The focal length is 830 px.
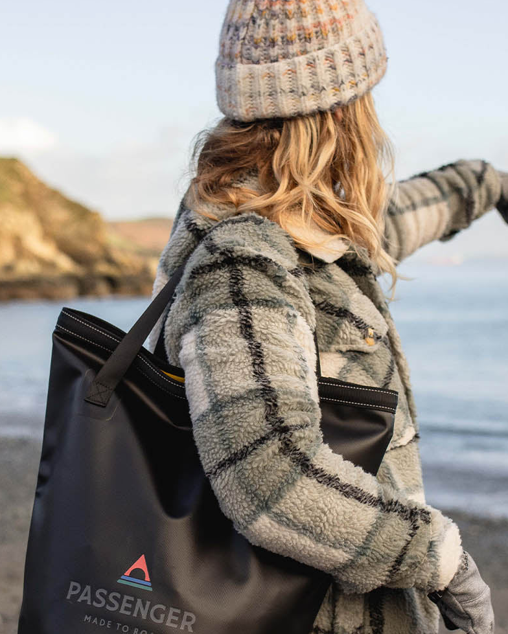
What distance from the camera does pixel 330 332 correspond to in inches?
57.3

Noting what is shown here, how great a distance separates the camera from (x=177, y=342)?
1388mm

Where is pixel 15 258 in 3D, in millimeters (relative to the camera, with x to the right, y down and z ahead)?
(-15226, -3708, 53900)

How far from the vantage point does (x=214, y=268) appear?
4.36 ft

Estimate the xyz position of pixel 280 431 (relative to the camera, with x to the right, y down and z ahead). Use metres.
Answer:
(0.04, 0.17, 1.21)

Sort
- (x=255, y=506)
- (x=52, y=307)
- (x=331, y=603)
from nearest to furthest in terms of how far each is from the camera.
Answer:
(x=255, y=506) → (x=331, y=603) → (x=52, y=307)

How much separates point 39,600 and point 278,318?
59cm

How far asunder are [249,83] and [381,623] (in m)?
1.01

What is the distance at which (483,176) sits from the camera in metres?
2.20

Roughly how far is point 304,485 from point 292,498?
26mm

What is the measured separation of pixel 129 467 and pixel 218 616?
27 cm

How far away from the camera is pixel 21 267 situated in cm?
5392

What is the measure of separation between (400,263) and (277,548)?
105 centimetres

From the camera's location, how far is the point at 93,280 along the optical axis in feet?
184

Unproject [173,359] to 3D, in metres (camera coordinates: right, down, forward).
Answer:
(-0.14, 0.07, 1.43)

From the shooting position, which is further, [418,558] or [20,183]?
[20,183]

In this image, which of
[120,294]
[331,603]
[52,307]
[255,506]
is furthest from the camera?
[120,294]

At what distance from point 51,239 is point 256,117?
59.3 meters

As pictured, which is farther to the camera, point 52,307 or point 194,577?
point 52,307

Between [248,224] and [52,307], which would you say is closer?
[248,224]

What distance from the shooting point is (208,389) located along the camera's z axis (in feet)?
4.10

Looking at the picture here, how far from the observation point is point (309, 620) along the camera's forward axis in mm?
1312

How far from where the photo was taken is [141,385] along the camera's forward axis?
4.37 ft
